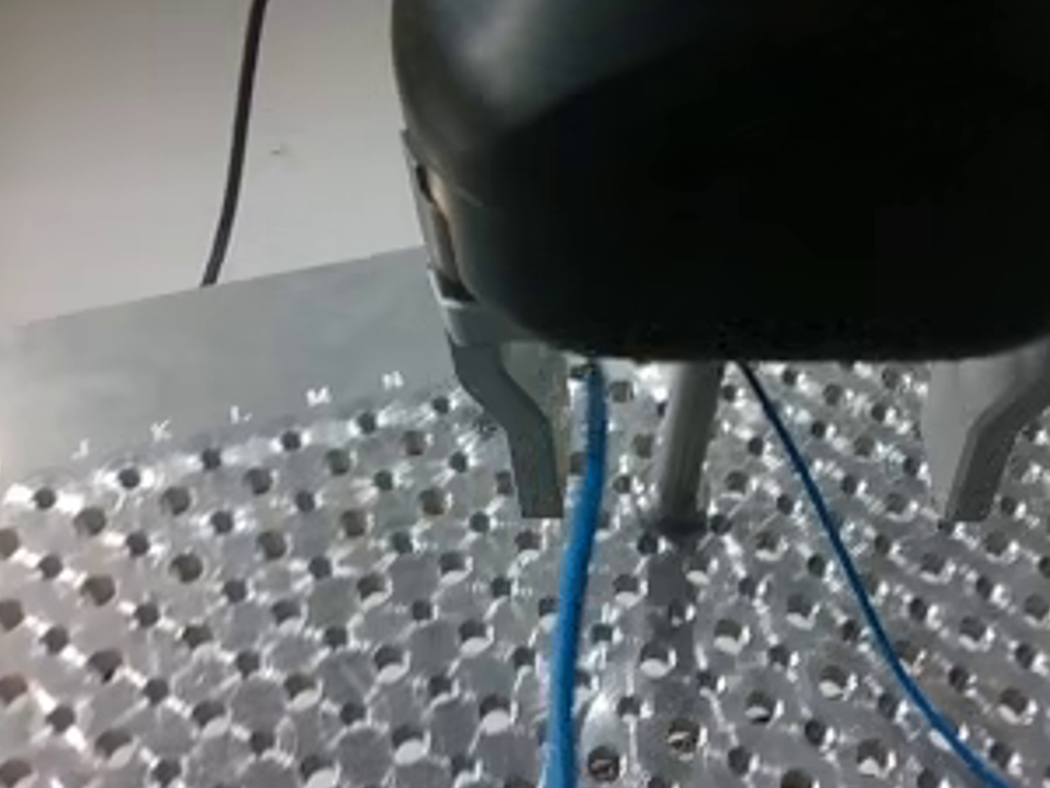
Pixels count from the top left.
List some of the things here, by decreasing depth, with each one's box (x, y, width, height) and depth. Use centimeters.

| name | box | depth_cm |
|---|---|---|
| black screw | [588, 749, 35, 35] | 24.5 |
| metal rod | [658, 361, 66, 171] | 24.3 |

